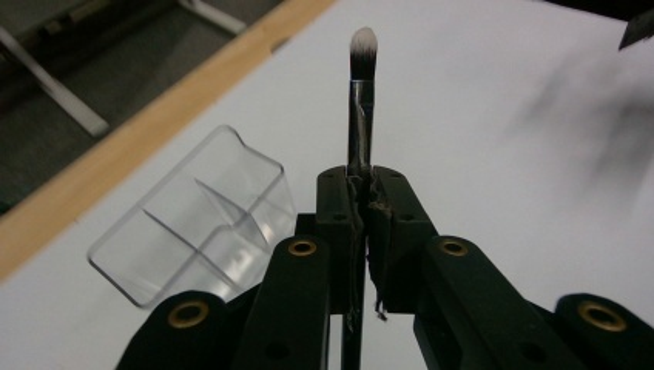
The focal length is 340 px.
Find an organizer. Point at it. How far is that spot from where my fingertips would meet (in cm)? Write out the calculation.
Where the fingertips would meet: pixel (355, 207), depth ≈ 11.4 cm
Organizer: pixel (193, 224), depth ≈ 27.5 cm
Ahead = object depth - fingertip depth = 27.5 - 11.4 = 16.1 cm
Right of the fingertips ≈ -11.9 cm
Down from the fingertips ≈ 2.5 cm
Distance = √(ahead² + right² + down²) = √(16.1² + (-11.9)² + 2.5²) = 20.2 cm
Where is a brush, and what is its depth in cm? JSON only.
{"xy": [358, 116], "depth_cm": 9.5}
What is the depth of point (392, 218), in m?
0.08
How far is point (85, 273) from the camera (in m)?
0.31
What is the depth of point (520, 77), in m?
0.40
